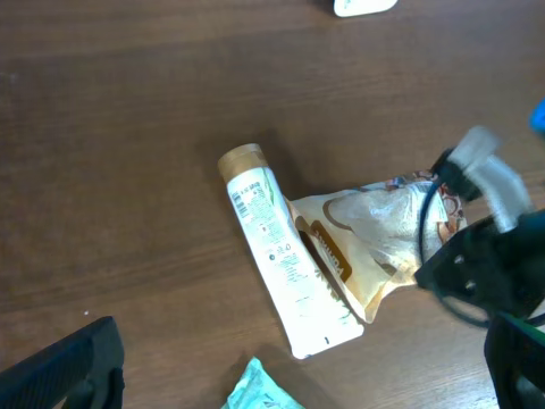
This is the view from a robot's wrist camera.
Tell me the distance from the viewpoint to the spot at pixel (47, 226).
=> ~15.2 in
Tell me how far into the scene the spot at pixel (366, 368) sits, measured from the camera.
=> ~14.5 in
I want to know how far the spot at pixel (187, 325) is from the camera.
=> ~14.6 in
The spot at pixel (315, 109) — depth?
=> ~17.1 in
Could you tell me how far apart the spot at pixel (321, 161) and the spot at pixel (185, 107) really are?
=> ~6.5 in
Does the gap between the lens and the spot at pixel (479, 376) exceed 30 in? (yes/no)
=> No
